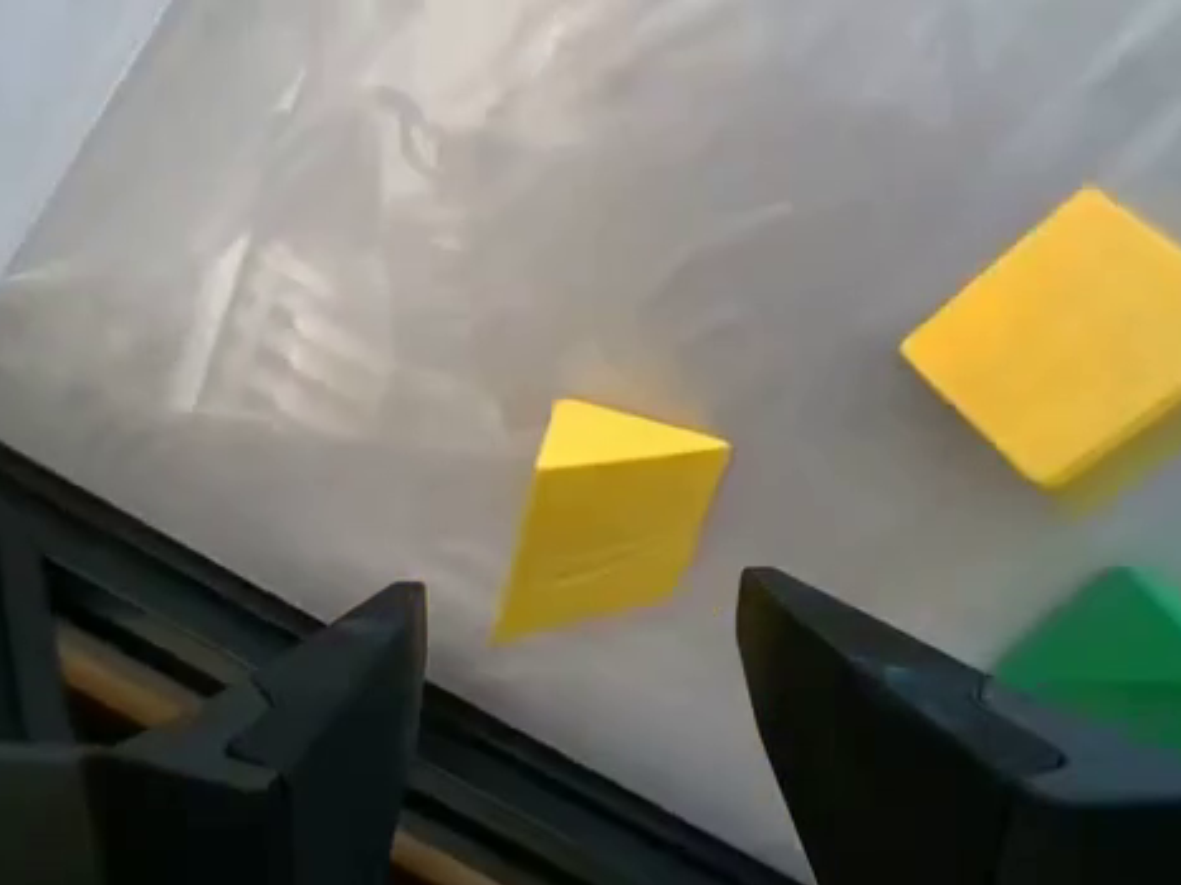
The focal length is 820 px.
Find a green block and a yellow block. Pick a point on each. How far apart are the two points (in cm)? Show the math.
Green block: at (1131, 658), depth ~ 11.7 cm
Yellow block: at (1086, 337), depth ~ 10.4 cm
Difference across the image ~ 4.7 cm
Depth difference = 11.7 - 10.4 = 1.3 cm
Straight-line distance = sqrt(difference across the image**2 + depth difference**2) = sqrt(4.7**2 + 1.3**2) = 4.9 cm
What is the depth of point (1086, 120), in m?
0.107
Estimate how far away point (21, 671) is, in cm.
12.8
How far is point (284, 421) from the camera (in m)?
0.152
